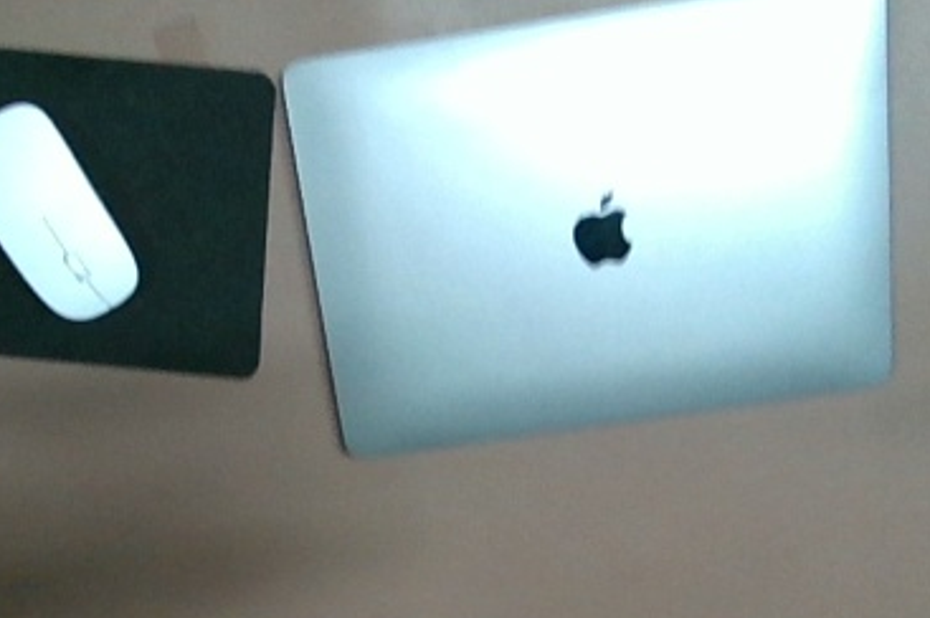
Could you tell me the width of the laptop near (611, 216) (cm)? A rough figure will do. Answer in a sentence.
The breadth of the laptop near (611, 216) is about 21 cm.

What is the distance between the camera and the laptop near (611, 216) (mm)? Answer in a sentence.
The camera sees the laptop near (611, 216) at a depth of 510 mm.

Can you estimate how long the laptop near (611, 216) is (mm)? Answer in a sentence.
A ruler laid along the laptop near (611, 216) would read about 302 mm.

